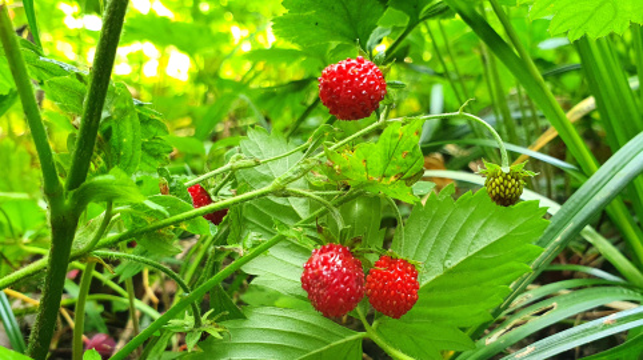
What depth does the camera see the serrated green leaf at [467, 258] at? (Unit: centimeters) Just the number. 15.7
Which one is deeper in the image, the large green leaf at [272, 215] or the wild strawberry at [334, 280]? large green leaf
For this photo, is pixel [599, 7] or the cluster of berry closer to the camera? cluster of berry
Depth comparison between pixel [330, 31] and pixel [2, 76]: which is farther? pixel [330, 31]
Give the 3D distance separating the green strawberry at [504, 183] and the wild strawberry at [334, 280]. (Unit: centimeters) Just the number. 4.0
